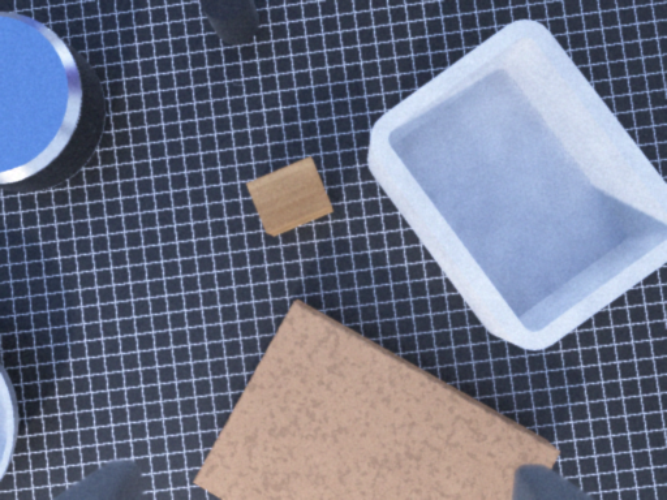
What's the camera depth reading for point (321, 236) in metres? 0.287
Find the distance between the block at pixel (289, 197) and the camera. (in metres) 0.261
How far is the box at pixel (360, 427) from where the picture was taken in metres? 0.261
Give me the depth of point (30, 194). (in metres) 0.293
Quick one: depth of the cylinder at pixel (232, 18) in metres? 0.264
I'm wondering how far the box at pixel (360, 427) is from the block at pixel (289, 197). (in metres) 0.116
